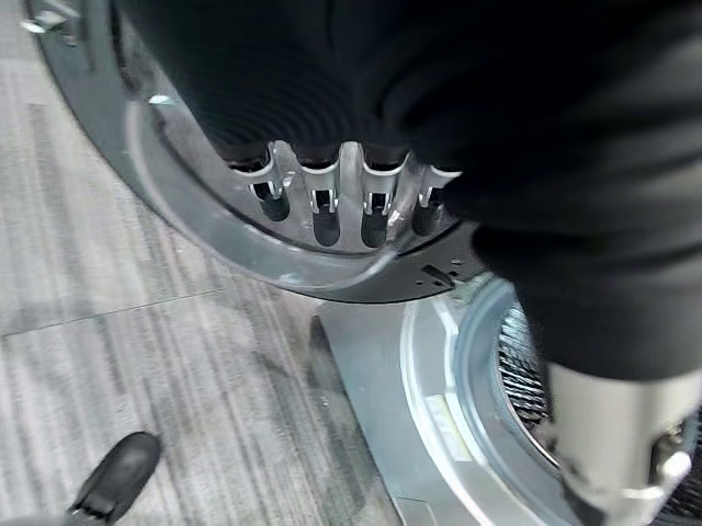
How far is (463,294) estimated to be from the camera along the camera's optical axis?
0.41m

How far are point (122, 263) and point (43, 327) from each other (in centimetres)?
13.2

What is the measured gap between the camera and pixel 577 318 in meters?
0.07

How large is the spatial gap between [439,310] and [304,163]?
1.084 feet

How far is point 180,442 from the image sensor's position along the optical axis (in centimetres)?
49.9

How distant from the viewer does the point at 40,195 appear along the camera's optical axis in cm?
52.9

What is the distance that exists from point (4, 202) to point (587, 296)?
726 millimetres

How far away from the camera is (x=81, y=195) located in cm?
55.7

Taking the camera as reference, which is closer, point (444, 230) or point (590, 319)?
point (590, 319)

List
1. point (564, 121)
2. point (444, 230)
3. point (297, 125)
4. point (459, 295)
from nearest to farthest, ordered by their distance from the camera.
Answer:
point (564, 121) → point (297, 125) → point (444, 230) → point (459, 295)

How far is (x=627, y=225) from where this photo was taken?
5.1 cm

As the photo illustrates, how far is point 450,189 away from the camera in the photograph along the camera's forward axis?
0.224 feet

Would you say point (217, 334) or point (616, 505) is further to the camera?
point (217, 334)

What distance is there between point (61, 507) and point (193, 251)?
38.9 centimetres

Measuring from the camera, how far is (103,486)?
1.397 feet

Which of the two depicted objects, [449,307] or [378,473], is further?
[378,473]

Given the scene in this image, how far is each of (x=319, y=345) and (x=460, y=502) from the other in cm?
33.6

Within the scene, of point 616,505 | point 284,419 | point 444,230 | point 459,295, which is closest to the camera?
point 616,505

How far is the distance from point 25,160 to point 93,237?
0.532 feet

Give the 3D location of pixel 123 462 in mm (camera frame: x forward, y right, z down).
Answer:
(450, -307, 237)

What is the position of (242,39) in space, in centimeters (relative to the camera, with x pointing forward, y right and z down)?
(6.1, -2.0, -4.3)

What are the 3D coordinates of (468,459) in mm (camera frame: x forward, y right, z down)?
(430, 138, 222)

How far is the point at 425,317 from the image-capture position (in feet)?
1.46
